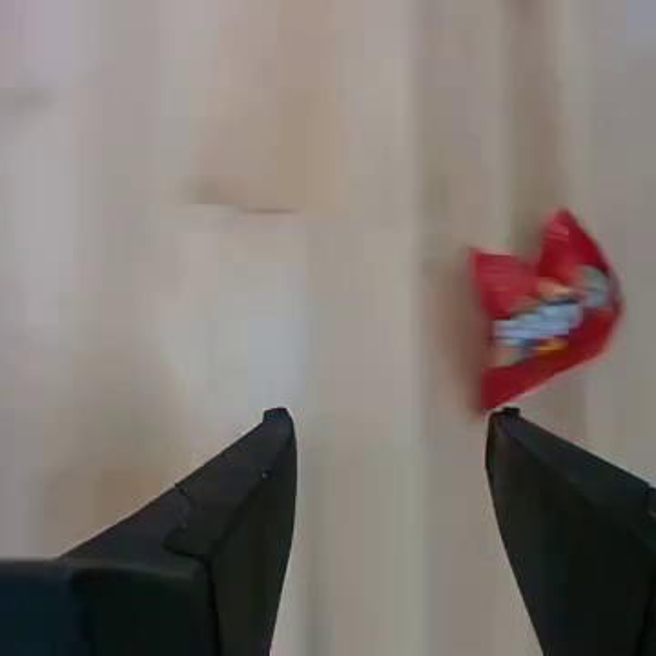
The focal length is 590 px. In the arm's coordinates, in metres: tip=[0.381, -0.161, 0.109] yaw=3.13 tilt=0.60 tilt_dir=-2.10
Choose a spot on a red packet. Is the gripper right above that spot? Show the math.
Red packet: at (543, 328)
Where the gripper would land: (273, 434)
Gap right in the picture ≈ 0.104 m
Gap up in the picture ≈ 0.040 m
Picture right, in the arm's axes = (cos(yaw), sin(yaw)) = (cos(3.13), sin(3.13)) = (-1.000, 0.012)
Picture up, in the arm's axes = (-sin(yaw), cos(yaw)) = (-0.012, -1.000)
Move = gap right × picture right + gap up × picture up = 0.104 × (-1.000, 0.012) + 0.040 × (-0.012, -1.000) = (-0.104, -0.039) m
Target = tip + move = (0.381, -0.161) + (-0.104, -0.039) = (0.277, -0.200) m
Distance to move = √((-0.104)² + (-0.039)²) = 0.111 m
Lined up (within 0.02 m)? 0.111 ≥ 0.02, so no
